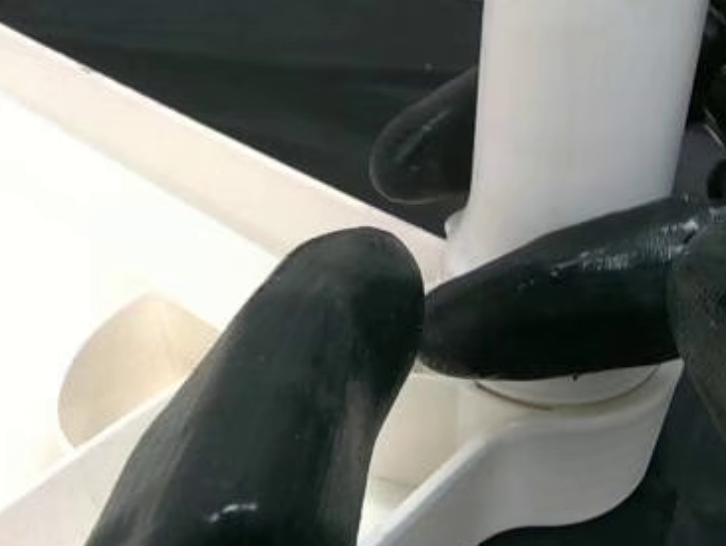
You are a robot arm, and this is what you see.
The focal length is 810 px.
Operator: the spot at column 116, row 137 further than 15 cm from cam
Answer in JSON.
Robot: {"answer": true}
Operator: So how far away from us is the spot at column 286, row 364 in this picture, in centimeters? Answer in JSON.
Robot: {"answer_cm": 6.9}
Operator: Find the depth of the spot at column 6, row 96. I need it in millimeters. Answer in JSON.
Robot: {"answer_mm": 312}
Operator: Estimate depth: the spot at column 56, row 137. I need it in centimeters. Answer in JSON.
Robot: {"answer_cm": 28.4}
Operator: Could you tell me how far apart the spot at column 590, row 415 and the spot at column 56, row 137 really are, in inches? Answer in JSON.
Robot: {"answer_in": 8.2}
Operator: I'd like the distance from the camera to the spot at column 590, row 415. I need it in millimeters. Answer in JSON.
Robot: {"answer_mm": 159}
